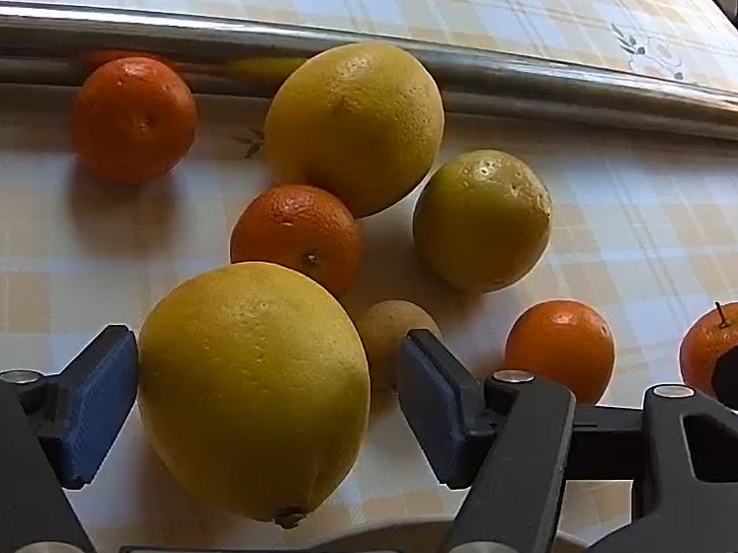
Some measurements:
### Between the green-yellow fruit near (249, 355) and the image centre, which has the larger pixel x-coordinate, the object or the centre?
The centre.

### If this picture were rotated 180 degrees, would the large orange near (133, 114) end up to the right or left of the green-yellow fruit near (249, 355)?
Right.

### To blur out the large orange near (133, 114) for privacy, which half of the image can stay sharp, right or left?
Right.

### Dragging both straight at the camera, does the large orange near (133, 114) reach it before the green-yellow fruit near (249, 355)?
No.

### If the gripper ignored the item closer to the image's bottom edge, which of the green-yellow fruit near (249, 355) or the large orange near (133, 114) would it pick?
The large orange.

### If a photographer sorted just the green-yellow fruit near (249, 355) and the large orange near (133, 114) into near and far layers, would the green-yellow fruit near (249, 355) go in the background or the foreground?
The foreground.

